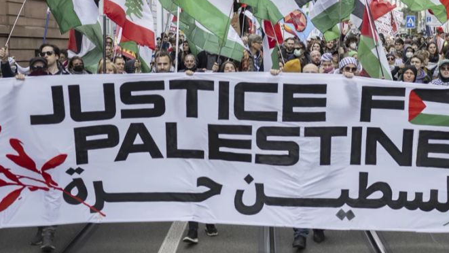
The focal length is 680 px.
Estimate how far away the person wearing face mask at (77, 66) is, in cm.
963.3
